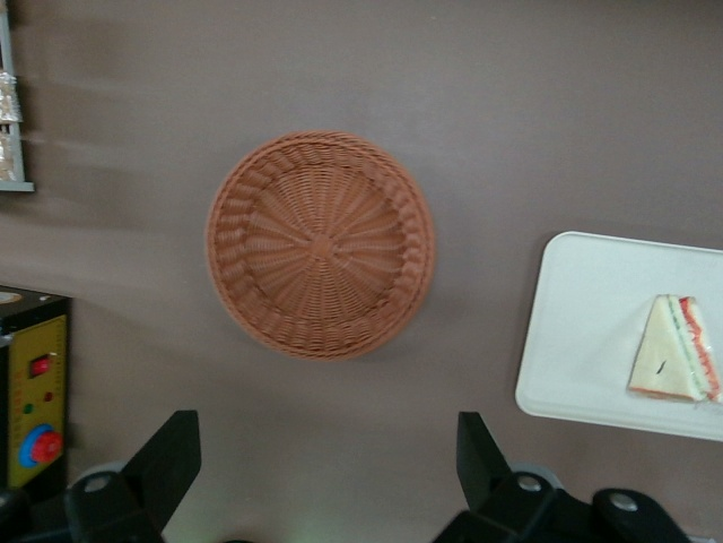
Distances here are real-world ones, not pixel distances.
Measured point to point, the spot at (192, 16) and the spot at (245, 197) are 243 millimeters apart.
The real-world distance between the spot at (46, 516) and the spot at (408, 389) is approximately 566 millimeters.
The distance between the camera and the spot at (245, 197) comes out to 571 millimeters.
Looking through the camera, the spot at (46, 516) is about 101 millimeters away.
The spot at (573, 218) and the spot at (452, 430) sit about 345 millimeters from each other.
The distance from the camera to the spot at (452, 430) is 647 millimeters.
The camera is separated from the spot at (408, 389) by 639 millimeters.
